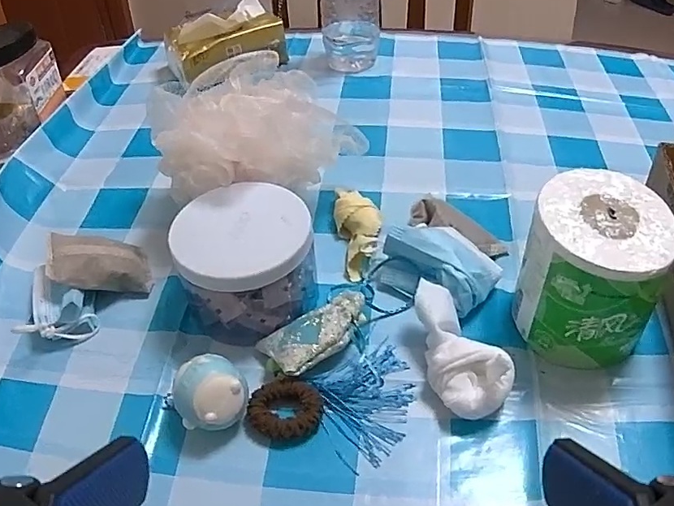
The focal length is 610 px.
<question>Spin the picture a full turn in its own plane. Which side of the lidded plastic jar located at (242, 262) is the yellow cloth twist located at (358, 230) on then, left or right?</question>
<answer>Right.</answer>
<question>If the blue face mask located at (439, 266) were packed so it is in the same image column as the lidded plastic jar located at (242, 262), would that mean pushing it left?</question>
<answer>Yes.</answer>
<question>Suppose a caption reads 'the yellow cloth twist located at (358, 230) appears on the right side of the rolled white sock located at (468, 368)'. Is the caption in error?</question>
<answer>Yes.</answer>
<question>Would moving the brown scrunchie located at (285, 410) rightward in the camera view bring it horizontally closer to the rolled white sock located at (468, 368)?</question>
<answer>Yes.</answer>
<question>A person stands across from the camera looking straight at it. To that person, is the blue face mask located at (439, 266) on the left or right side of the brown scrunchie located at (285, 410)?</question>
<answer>Left.</answer>
